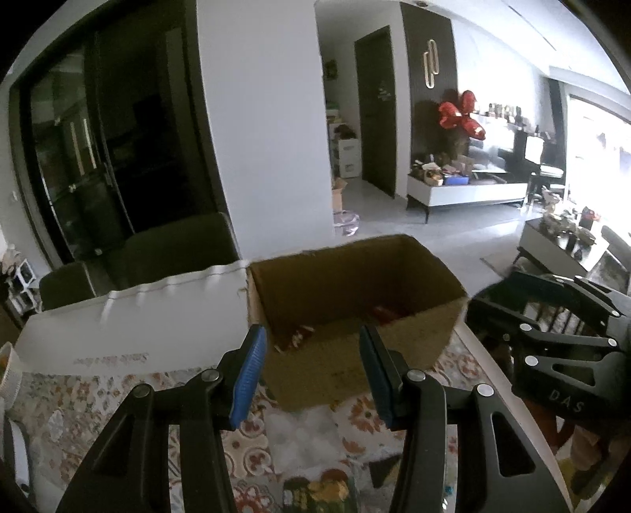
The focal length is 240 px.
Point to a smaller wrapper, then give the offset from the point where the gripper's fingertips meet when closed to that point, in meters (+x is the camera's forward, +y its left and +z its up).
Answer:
(296, 337), offset (0.230, 0.025, -0.072)

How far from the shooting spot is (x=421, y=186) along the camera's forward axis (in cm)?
200.5

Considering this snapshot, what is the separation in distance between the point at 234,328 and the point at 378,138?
292.8 cm

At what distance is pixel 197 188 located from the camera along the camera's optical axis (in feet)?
4.125

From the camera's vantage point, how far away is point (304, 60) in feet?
2.877

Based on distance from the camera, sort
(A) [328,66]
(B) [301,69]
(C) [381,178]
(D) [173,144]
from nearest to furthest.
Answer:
(B) [301,69], (D) [173,144], (C) [381,178], (A) [328,66]

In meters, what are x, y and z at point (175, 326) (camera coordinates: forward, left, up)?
(0.425, 0.277, -0.118)

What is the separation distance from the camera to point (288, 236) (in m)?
1.462

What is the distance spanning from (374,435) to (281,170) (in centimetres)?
123.4

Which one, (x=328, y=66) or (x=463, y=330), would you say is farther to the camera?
(x=328, y=66)

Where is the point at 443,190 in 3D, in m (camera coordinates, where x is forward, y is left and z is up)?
(1.917, -1.204, 0.712)

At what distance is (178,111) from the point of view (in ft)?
3.196

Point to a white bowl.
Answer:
(8, 375)

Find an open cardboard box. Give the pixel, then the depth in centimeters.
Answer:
[347, 276], 34.8 centimeters

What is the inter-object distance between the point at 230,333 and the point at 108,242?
1.517 meters

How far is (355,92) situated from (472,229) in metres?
2.395

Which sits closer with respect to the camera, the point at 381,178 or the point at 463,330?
the point at 463,330

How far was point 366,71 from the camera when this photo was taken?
2244 mm

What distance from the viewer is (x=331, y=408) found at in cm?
28.7

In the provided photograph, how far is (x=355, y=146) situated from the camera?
3073 mm

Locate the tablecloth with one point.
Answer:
[79, 410]
